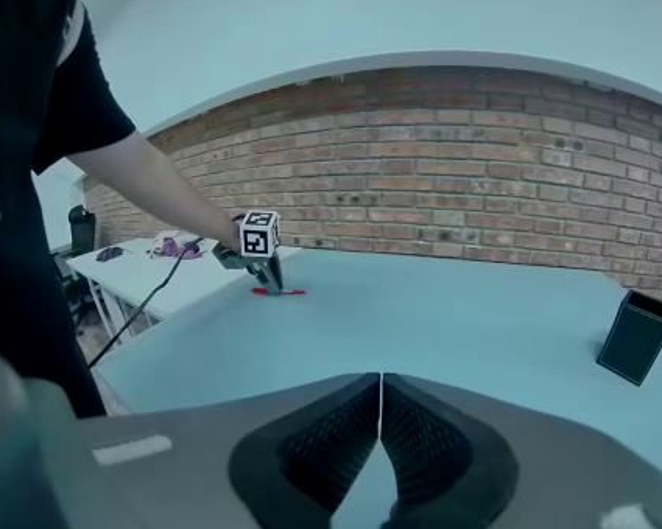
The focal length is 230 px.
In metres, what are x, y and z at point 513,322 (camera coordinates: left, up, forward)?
(-0.348, -0.118, 0.365)

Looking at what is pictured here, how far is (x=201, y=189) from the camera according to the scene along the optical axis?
119.6 centimetres

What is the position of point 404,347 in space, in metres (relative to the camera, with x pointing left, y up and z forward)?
(-0.115, -0.137, 0.358)

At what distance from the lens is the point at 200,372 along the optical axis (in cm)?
34.0

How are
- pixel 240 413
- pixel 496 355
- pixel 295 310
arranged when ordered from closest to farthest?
pixel 240 413 → pixel 496 355 → pixel 295 310

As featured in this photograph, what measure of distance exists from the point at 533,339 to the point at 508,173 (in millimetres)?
560

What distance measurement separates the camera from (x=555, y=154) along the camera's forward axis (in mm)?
496

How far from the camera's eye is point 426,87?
0.621 m

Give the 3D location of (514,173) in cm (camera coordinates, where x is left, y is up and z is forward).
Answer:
(-57.3, 29.9, 57.9)

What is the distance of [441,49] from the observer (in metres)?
0.465

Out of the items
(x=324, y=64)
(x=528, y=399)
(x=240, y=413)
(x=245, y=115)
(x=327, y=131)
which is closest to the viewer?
(x=240, y=413)

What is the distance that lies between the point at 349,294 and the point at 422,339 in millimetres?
226

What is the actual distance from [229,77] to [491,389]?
1227mm

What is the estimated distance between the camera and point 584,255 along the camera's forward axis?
1.729ft

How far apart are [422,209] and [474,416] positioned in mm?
780

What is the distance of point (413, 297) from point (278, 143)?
0.814 meters

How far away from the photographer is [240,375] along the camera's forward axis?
0.333m

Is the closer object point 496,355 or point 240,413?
point 240,413

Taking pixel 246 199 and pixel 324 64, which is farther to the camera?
pixel 246 199

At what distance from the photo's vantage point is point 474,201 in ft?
2.189

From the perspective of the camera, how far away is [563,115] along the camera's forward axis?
1.450 feet

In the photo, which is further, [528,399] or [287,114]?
[287,114]

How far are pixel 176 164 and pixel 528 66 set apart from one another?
1676mm
